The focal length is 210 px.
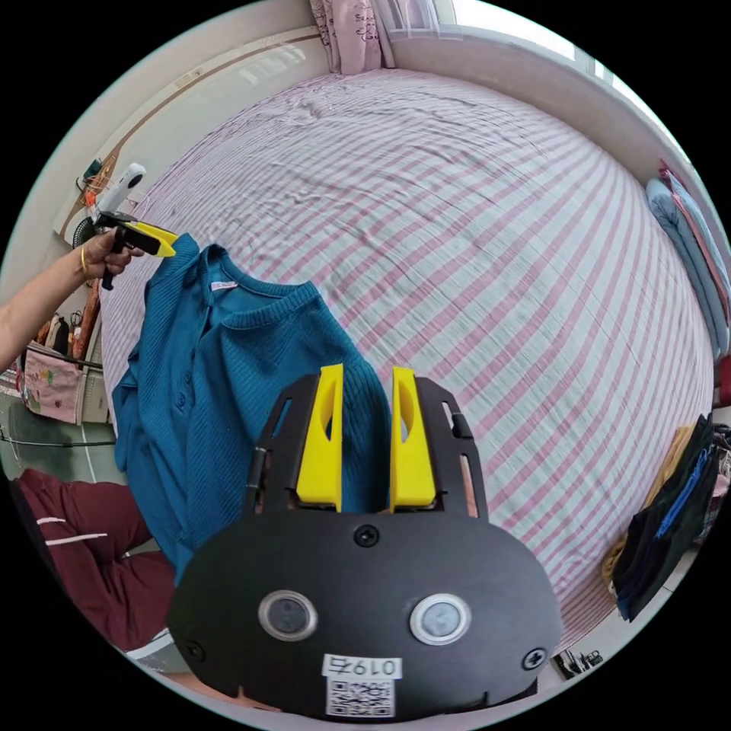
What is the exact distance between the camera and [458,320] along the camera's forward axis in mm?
221

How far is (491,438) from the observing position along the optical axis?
0.20 m

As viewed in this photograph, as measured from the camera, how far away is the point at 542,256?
0.21 meters

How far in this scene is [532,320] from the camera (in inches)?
7.96

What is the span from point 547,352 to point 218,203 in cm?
74.4

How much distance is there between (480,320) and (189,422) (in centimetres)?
40.1

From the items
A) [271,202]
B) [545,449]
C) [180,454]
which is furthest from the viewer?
[271,202]

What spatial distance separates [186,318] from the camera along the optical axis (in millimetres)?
299

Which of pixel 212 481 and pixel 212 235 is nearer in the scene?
pixel 212 481

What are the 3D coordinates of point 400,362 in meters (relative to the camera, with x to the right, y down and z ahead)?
(0.039, -0.007, 0.225)

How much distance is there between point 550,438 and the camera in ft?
0.59

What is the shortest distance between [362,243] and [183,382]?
34.4cm

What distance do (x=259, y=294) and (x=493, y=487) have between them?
384 mm

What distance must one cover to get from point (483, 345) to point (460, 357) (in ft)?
0.10

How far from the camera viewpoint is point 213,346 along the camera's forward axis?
0.25 m

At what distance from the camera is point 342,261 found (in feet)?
0.85

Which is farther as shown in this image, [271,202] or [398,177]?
[271,202]

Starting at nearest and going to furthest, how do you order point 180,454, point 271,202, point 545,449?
point 545,449 → point 180,454 → point 271,202

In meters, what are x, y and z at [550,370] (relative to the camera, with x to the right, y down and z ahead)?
(0.215, 0.002, 0.191)

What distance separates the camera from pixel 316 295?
0.24 metres

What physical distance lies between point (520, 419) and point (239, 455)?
32.7cm

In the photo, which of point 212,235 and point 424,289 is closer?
point 424,289

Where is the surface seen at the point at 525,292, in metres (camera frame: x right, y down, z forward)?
(0.197, -0.093, 0.208)
